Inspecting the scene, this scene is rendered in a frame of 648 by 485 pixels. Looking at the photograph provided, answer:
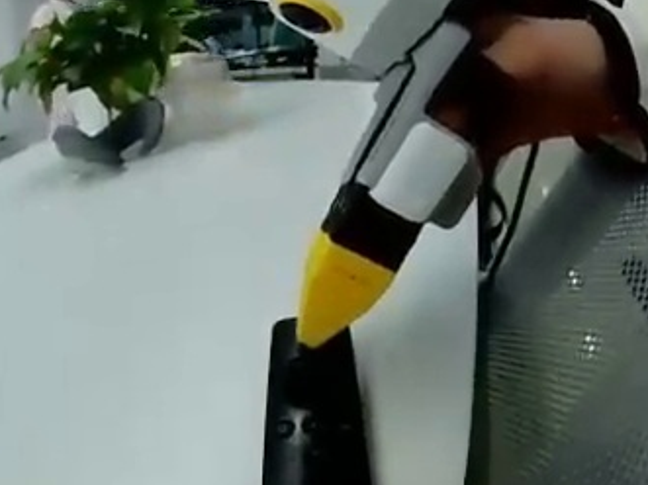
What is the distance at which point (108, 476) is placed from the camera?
0.13 m

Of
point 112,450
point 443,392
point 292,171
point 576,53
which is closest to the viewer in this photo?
point 576,53

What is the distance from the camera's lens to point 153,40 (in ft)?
1.74

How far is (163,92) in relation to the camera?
573 millimetres

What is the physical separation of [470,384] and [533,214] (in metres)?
0.11

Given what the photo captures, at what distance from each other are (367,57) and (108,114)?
561 millimetres

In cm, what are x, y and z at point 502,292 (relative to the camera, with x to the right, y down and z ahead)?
(9.9, 2.4, 21.5)

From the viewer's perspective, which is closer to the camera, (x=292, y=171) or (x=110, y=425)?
(x=110, y=425)

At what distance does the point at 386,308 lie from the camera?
228mm

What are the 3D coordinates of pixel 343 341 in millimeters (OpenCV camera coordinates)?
(9, 43, 176)

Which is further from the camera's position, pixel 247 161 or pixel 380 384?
pixel 247 161

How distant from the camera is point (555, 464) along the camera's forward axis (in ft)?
0.40

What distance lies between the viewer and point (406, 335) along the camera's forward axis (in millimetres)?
206

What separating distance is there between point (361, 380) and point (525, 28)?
6.34 inches

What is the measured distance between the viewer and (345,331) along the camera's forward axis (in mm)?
180

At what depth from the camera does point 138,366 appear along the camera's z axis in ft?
0.62

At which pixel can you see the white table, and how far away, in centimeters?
(34,419), 15.5 centimeters

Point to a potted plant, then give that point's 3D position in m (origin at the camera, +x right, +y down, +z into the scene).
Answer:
(102,47), at (-0.320, -0.316, 0.512)

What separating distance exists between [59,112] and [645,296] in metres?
0.80

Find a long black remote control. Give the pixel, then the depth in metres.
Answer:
(318, 458), 0.128 metres
